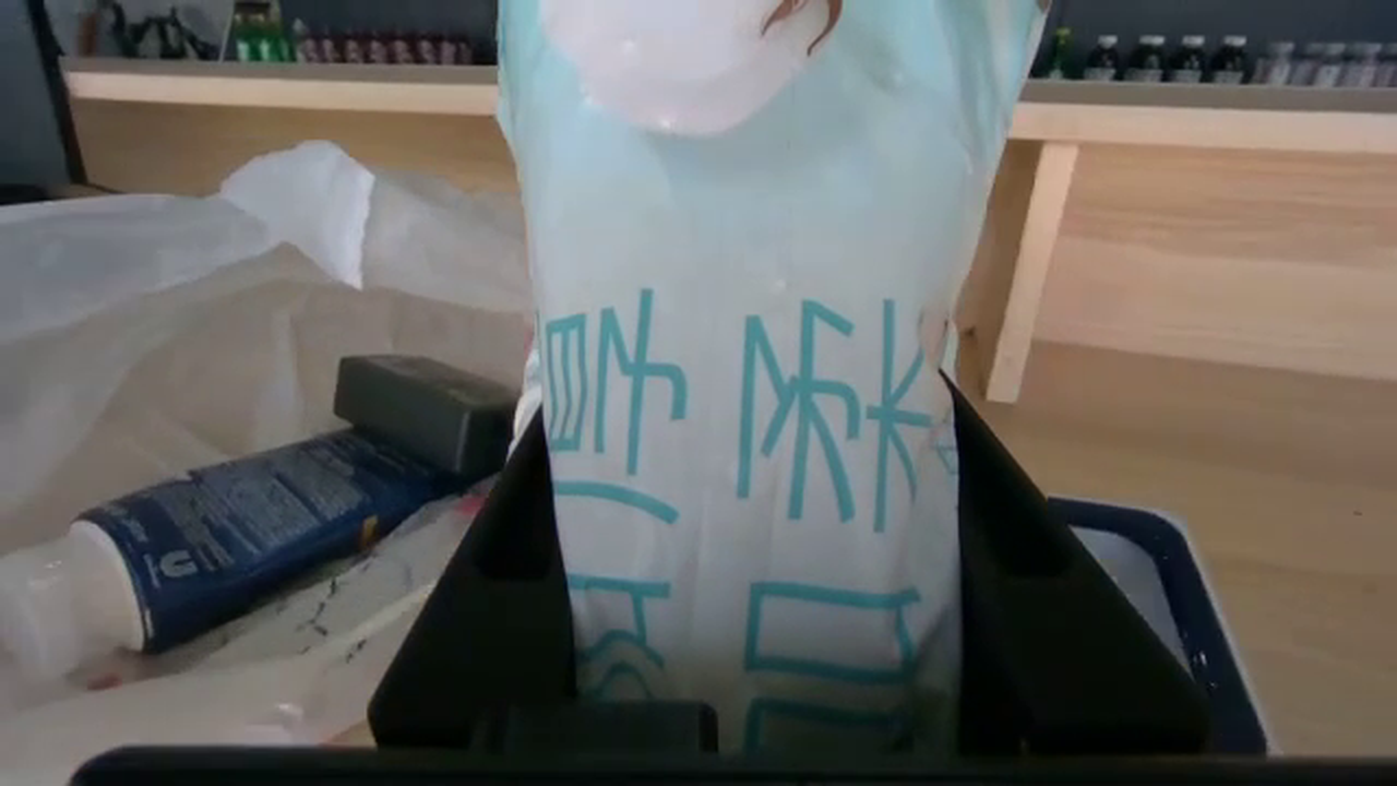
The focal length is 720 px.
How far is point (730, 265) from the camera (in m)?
0.075
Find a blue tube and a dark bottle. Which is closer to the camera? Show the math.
Blue tube: at (234, 527), depth ≈ 28.5 cm
Dark bottle: at (1103, 62), depth ≈ 154.2 cm
Compare the depths: 28.5 < 154.2
Answer: blue tube
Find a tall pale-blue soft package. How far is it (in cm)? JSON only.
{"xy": [758, 138], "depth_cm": 7.4}
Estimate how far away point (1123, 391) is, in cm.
45.0
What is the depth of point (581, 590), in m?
0.080
